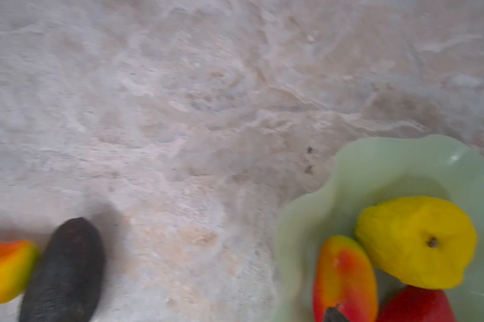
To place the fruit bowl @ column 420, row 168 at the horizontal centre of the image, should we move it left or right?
Left.
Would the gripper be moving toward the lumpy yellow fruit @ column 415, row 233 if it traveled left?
Nope.
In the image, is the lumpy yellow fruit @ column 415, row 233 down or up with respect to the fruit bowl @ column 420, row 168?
Down.
